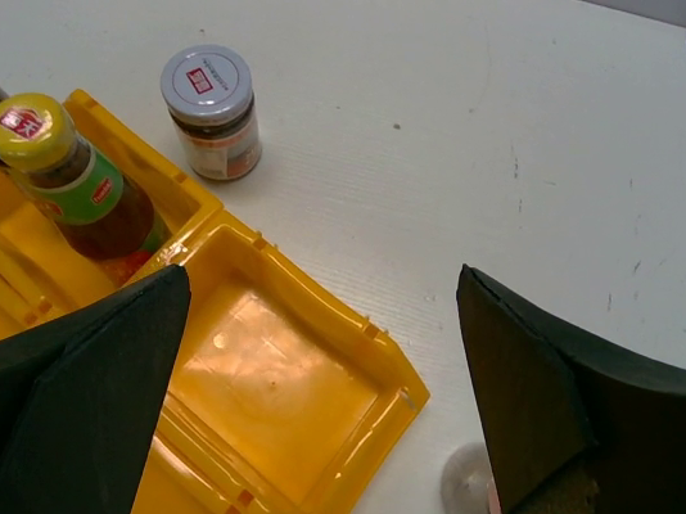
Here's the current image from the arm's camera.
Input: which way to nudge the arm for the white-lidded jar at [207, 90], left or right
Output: Left.
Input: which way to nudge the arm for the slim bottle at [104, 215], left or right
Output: Left.
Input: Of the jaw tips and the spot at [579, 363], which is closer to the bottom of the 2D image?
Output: The spot at [579, 363].
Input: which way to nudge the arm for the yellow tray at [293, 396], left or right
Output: Left.
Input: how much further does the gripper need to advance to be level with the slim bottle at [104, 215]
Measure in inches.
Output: 3.4 inches.
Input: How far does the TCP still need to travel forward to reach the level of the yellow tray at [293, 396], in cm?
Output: 4.8 centimetres.
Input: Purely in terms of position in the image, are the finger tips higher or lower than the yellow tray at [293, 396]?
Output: Higher.
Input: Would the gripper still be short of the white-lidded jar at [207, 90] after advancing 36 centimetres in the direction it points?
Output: No.
